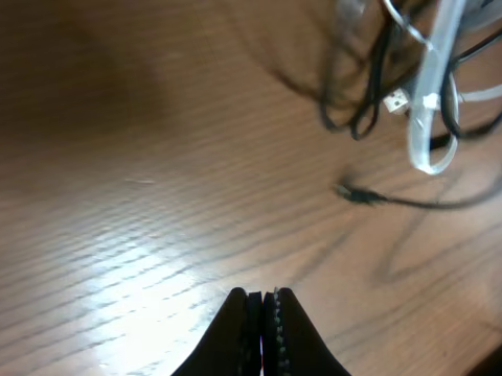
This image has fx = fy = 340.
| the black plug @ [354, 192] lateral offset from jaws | right 6 centimeters |
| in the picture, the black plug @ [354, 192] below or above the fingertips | above |
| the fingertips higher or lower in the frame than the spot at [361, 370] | higher |
